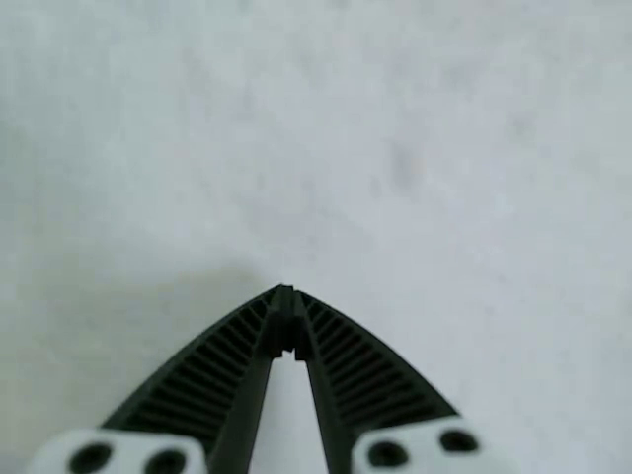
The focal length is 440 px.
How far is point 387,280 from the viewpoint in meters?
0.142

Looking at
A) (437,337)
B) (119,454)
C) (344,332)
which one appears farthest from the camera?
(437,337)

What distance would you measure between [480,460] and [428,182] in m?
0.094

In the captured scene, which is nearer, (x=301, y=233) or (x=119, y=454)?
(x=119, y=454)

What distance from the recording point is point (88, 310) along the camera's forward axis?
14.0 cm

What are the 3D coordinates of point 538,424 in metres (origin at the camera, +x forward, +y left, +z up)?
(0.135, -0.067, -0.057)

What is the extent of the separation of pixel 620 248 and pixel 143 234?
0.504ft

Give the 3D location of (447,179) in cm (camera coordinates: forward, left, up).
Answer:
(14.7, -4.3, 1.9)

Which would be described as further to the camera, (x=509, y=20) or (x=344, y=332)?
(x=509, y=20)

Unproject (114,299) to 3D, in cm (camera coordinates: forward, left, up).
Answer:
(14.1, 6.4, -2.0)

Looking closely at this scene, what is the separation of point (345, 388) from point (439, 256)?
0.067 m

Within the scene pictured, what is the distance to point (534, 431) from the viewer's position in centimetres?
13.5

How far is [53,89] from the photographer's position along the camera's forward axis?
0.151m

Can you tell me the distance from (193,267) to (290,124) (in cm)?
5.7

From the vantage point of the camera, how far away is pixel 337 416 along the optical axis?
84 mm

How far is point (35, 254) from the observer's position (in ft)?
0.468

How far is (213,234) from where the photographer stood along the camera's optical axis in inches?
5.67

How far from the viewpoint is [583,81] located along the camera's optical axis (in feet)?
0.501

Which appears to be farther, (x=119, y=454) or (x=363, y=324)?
(x=363, y=324)

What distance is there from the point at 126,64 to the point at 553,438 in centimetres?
18.2

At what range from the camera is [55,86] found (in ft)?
0.496

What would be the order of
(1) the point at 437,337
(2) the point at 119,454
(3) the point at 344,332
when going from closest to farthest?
(2) the point at 119,454 < (3) the point at 344,332 < (1) the point at 437,337

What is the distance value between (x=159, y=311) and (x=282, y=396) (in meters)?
0.047
